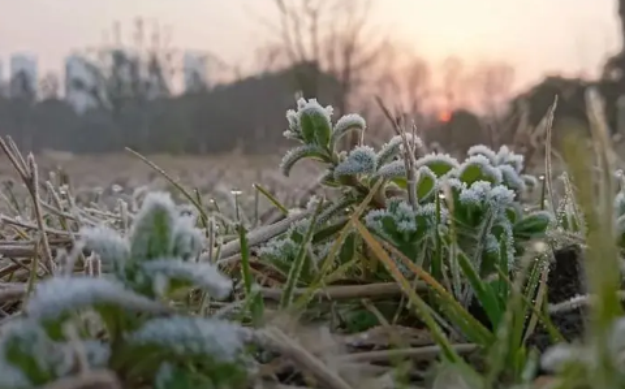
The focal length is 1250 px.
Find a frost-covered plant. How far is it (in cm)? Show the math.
Location: (419, 201)
Opposite edges: (287, 156), (544, 237)
Size in the image = √((544 − 287)² + (237 − 156)²) = 269 px
Real size ≈ 9.3 cm
Distance from the camera = focal length × real size ÷ size in the image = 1250 × 9.3 ÷ 269 = 43.2 cm
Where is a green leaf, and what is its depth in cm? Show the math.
Location: (482, 290)
Opposite edges: (458, 253), (499, 321)
Size in the image = √((499 − 458)² + (321 − 253)²) = 79 px
Real size ≈ 2.4 cm
Distance from the camera = focal length × real size ÷ size in the image = 1250 × 2.4 ÷ 79 = 38.0 cm
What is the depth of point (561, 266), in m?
0.433
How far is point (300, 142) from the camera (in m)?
0.453
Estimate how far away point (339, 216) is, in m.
0.457
